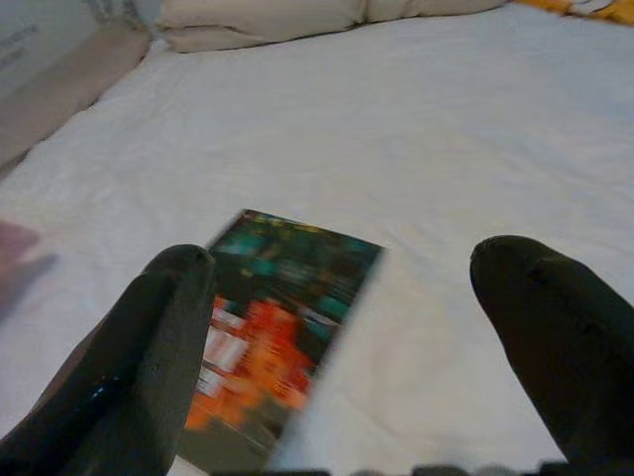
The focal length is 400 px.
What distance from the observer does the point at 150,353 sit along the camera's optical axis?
0.206 ft

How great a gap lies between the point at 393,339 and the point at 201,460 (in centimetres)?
14.1

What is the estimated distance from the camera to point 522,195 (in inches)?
15.31

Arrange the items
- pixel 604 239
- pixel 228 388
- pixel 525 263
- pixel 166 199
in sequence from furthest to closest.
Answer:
pixel 166 199 > pixel 604 239 > pixel 228 388 > pixel 525 263

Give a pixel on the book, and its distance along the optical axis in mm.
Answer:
[276,348], 272 mm

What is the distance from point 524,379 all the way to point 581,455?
17 mm

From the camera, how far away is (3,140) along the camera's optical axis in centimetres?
59.8

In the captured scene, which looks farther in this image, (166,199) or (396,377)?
(166,199)

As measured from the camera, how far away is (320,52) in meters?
0.806

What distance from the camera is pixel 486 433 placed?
226 mm

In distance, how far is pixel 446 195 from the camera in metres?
0.402

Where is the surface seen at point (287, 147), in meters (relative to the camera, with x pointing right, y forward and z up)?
(-0.038, 0.519, 0.113)

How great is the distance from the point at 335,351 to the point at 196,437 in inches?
3.93

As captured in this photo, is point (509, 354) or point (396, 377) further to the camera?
point (396, 377)

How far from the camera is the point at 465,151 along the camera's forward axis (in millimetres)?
464

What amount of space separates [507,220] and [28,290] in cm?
43.6

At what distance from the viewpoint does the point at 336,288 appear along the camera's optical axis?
1.015 ft

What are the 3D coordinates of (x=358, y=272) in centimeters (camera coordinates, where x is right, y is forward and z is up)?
(3.3, 32.1, -3.0)
